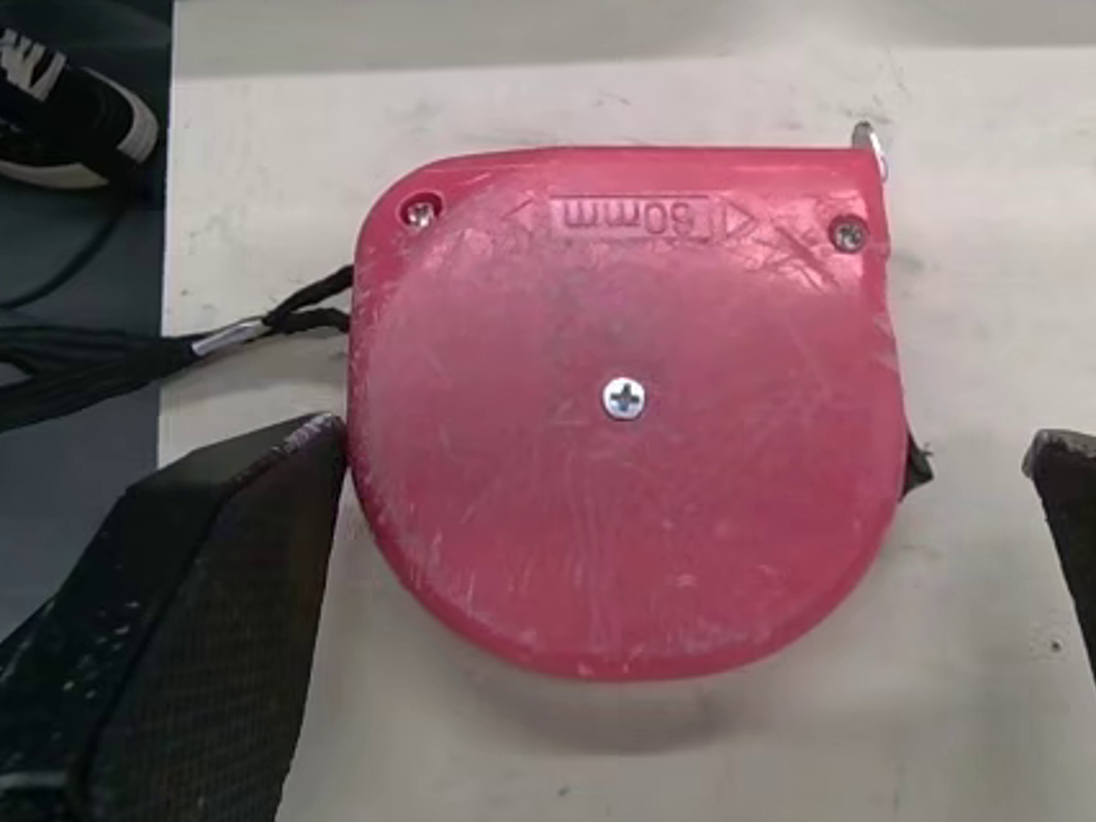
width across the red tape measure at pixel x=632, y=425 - 2.1 in
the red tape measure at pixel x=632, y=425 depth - 3.6 in
